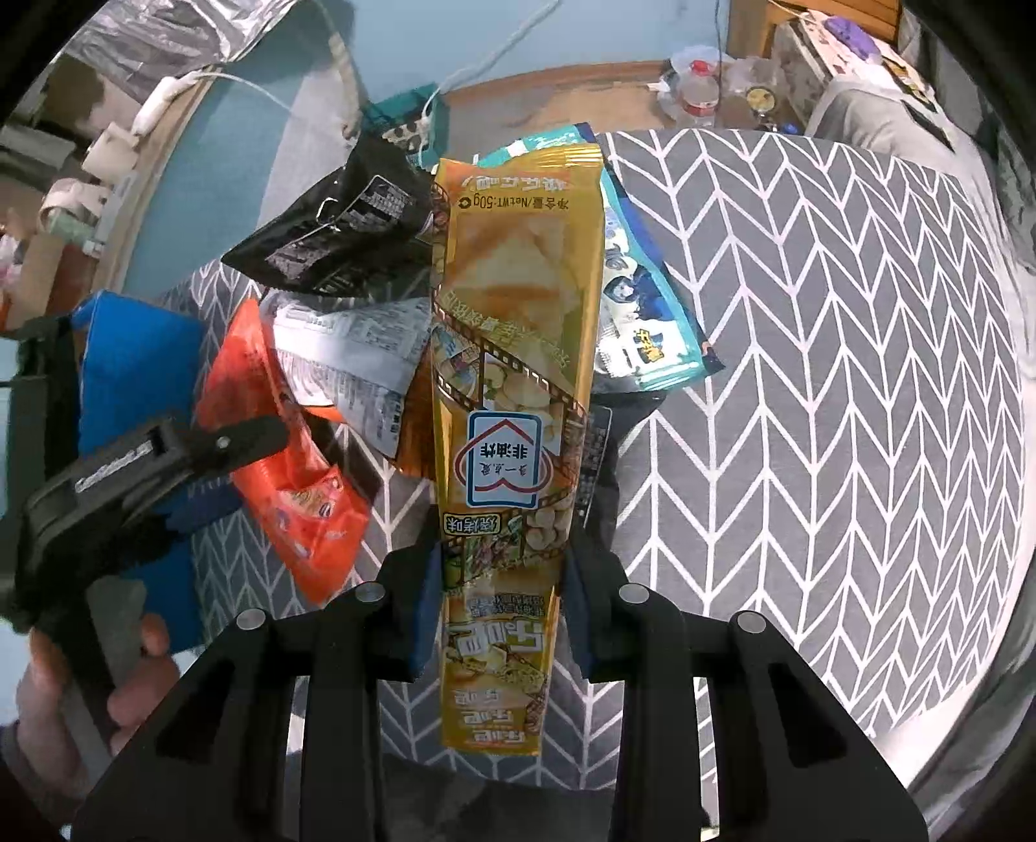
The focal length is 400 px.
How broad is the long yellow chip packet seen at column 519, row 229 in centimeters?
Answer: around 3.3 cm
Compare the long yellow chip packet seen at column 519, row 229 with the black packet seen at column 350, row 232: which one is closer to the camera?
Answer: the long yellow chip packet
